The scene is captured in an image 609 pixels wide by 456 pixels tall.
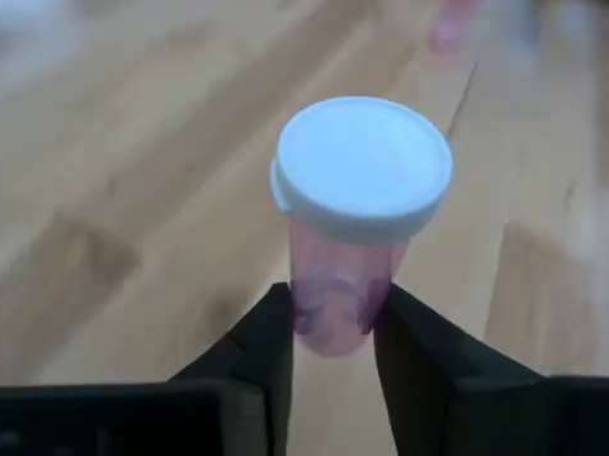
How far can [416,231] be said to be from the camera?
6.6 centimetres

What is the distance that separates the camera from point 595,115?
31.5 centimetres

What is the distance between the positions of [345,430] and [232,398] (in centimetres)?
10.6

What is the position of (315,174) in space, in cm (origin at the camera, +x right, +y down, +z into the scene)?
(0.2, -0.8, 6.4)

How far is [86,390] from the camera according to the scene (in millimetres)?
35

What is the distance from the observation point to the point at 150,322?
0.466ft

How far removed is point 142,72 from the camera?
0.737 feet

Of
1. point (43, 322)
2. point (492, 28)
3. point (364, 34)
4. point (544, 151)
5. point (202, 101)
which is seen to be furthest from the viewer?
point (492, 28)

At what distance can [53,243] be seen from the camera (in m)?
0.151

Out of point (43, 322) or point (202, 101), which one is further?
point (202, 101)

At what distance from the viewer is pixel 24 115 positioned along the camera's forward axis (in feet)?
0.610

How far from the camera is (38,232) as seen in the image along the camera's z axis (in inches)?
6.00

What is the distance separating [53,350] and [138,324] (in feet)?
0.088

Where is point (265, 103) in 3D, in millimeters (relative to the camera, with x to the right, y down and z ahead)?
(-22, -71, 233)

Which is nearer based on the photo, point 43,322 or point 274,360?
point 274,360

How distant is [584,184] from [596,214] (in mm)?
25

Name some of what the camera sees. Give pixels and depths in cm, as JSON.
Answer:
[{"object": "pink bottle", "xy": [344, 274], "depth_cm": 7.5}, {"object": "white cap", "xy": [360, 165], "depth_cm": 6.5}]

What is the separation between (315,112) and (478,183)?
18.8cm
